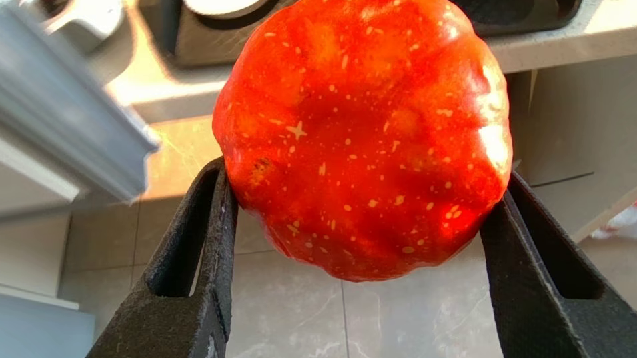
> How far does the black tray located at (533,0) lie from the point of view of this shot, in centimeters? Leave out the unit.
39.0
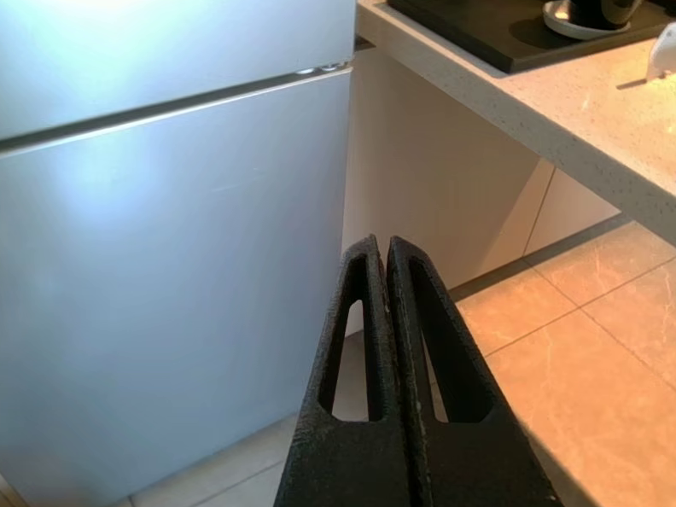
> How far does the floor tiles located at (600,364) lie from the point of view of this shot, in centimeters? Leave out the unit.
136.6
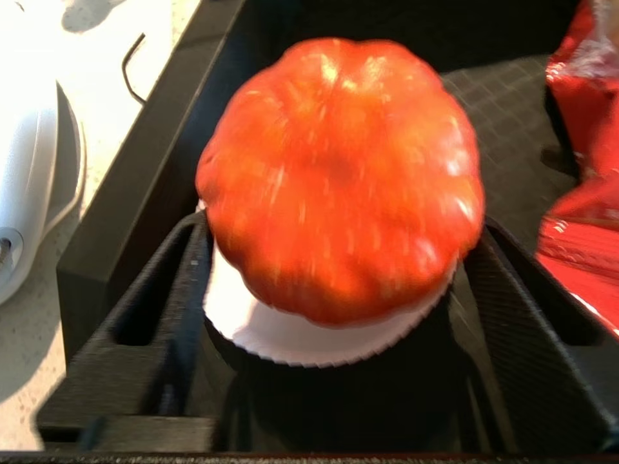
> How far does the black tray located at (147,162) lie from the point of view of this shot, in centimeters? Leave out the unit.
18.1
